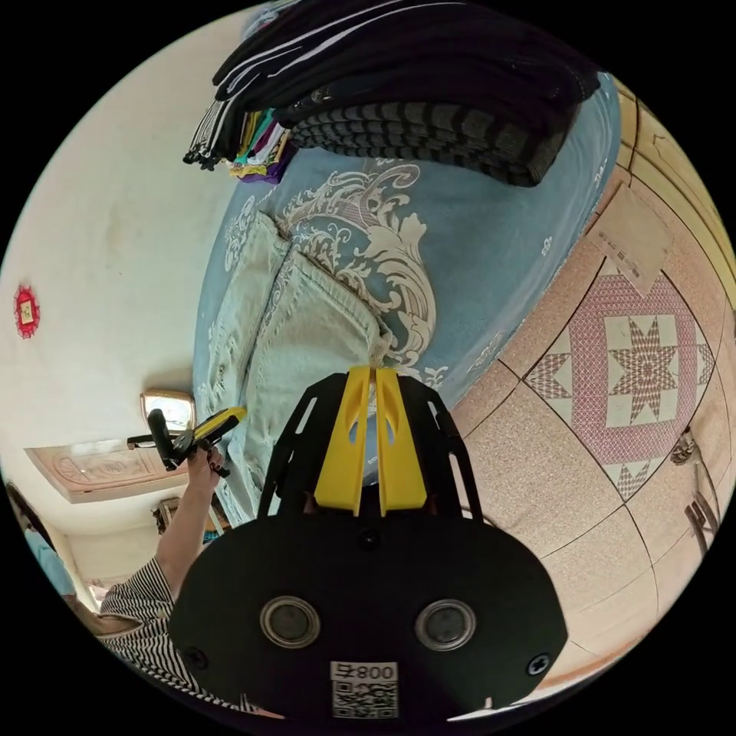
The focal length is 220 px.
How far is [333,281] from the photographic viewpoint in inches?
9.15

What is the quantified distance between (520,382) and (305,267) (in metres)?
0.626

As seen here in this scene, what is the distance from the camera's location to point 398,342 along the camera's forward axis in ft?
0.671

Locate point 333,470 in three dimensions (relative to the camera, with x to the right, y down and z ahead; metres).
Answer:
(-0.011, 0.032, 0.067)

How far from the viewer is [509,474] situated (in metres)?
0.549

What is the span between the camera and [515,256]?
15.1 centimetres

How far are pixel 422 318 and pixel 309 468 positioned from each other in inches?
6.51

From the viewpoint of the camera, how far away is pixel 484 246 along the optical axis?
15.0 cm

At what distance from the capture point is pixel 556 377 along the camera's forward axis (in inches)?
18.36

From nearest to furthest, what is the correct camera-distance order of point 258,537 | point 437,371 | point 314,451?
point 258,537
point 314,451
point 437,371

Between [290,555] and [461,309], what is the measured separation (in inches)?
8.19

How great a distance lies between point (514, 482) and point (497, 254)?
68.9 cm

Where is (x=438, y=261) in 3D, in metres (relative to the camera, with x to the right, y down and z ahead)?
(0.065, -0.099, 0.169)

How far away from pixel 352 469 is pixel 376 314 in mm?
168

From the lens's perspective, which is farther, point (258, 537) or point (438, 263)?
point (438, 263)

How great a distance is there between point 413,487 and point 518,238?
0.212 meters

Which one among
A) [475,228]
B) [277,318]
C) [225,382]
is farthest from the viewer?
[225,382]

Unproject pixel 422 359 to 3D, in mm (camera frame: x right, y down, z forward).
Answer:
(56, -14, 211)

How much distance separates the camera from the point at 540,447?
0.490 metres

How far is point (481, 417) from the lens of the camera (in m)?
0.619

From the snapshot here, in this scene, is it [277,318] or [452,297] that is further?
[277,318]

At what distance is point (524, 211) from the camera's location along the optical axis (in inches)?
4.76

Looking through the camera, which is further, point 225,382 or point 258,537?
point 225,382
